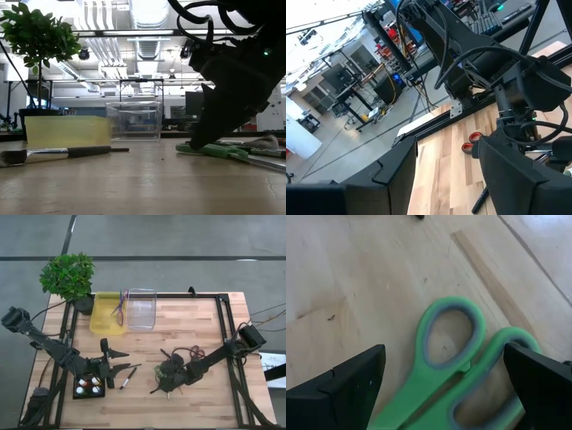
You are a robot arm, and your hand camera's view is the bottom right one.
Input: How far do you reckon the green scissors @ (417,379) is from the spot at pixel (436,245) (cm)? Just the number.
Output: 10
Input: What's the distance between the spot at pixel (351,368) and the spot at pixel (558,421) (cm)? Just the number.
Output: 8
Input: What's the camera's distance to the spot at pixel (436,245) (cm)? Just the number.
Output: 14
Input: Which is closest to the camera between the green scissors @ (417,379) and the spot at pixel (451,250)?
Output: green scissors @ (417,379)
